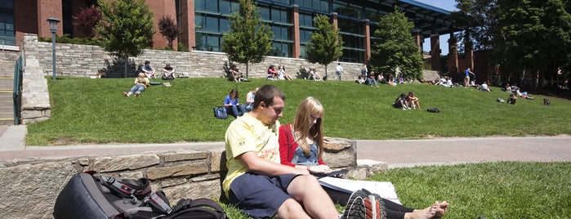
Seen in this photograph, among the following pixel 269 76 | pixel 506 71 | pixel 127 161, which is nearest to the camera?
pixel 127 161

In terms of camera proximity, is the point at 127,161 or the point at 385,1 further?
the point at 385,1

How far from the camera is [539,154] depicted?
332 inches

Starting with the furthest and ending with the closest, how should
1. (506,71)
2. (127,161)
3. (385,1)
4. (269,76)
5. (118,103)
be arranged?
(385,1) > (506,71) > (269,76) > (118,103) > (127,161)

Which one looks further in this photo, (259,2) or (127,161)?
(259,2)

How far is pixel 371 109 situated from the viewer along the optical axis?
18312 millimetres

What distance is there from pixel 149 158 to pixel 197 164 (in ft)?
1.67

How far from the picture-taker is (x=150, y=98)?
1540cm

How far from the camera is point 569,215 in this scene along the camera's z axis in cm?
341

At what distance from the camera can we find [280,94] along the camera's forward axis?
3475mm

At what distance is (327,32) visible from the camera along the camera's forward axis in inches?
1307

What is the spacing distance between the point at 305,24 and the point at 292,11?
7.42 ft

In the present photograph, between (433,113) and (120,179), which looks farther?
(433,113)

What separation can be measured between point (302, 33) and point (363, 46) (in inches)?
390

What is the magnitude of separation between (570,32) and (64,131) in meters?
42.6

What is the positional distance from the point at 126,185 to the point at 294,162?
1833 millimetres

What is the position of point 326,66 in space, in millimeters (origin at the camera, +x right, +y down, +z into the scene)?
(3927, -4123, 35188)

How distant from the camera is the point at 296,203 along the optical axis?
9.31 ft

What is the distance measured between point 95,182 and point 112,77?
25.1m

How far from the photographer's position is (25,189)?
109 inches

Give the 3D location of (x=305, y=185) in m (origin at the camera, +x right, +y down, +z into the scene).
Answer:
(0.16, 0.61, 2.94)

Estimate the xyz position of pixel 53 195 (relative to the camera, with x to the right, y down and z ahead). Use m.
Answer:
(-1.85, 0.69, 2.92)

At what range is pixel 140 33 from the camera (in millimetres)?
22781
